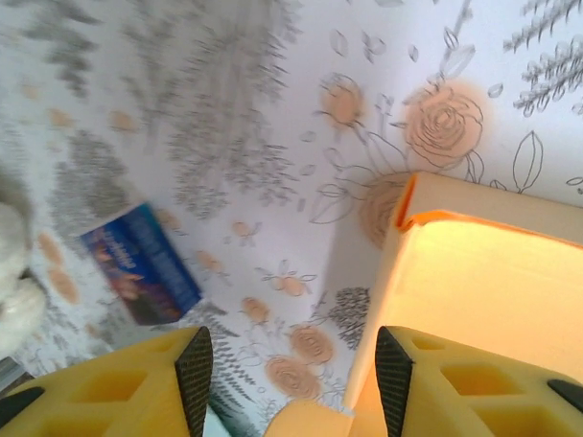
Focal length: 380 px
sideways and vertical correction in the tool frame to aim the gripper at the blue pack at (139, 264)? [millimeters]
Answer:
left by 89 mm, then down by 54 mm
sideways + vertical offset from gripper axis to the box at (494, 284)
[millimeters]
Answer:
right by 82 mm, then down by 22 mm
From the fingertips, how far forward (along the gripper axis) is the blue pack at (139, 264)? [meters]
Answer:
approximately 0.113 m
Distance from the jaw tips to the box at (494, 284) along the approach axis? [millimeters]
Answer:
approximately 53 mm
